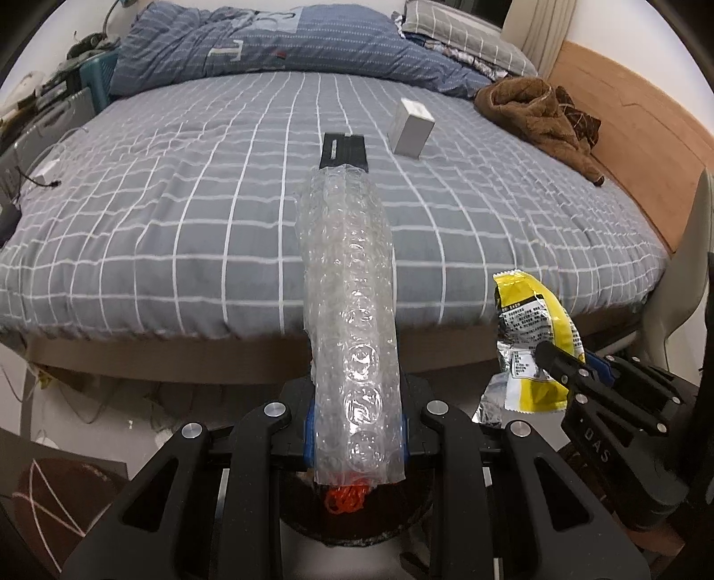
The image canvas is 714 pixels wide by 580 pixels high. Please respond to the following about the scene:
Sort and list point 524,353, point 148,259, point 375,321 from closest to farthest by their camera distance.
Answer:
point 375,321, point 524,353, point 148,259

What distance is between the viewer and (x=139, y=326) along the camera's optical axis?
0.200 m

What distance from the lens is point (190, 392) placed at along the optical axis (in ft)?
1.906

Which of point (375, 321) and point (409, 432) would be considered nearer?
point (409, 432)

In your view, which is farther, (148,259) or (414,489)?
(414,489)

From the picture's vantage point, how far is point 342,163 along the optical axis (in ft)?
1.026

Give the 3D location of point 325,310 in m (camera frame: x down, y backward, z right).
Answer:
(0.006, -0.098, -0.010)

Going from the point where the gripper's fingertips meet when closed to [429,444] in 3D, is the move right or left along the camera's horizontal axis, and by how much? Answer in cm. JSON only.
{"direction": "right", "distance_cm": 2.1}

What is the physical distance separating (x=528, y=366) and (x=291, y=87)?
30.51 inches

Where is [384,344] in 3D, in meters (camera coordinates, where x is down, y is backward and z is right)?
(0.017, -0.090, 0.010)

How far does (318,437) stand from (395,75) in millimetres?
1076

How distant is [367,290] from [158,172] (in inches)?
13.06

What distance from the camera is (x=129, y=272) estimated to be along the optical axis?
0.188m

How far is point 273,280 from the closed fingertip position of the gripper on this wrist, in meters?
0.115

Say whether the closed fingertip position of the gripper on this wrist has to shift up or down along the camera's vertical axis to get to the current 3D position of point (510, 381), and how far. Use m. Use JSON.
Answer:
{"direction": "down", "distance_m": 0.022}

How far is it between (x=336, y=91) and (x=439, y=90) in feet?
1.573

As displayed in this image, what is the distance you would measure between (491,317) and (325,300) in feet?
0.766

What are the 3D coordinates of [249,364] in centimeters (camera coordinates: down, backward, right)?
(9.1, -32.7, -13.6)

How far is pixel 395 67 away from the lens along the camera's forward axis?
2.351ft

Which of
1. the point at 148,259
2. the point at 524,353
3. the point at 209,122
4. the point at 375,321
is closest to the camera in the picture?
the point at 375,321

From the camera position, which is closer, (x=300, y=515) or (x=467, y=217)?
(x=467, y=217)

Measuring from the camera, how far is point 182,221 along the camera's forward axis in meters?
0.211

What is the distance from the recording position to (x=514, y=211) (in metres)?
0.316

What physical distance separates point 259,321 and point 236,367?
16.7 cm

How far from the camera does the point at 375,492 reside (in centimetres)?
43.6

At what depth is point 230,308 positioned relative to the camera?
20.7cm

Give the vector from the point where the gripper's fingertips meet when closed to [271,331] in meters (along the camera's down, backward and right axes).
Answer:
(-0.003, -0.088, -0.069)
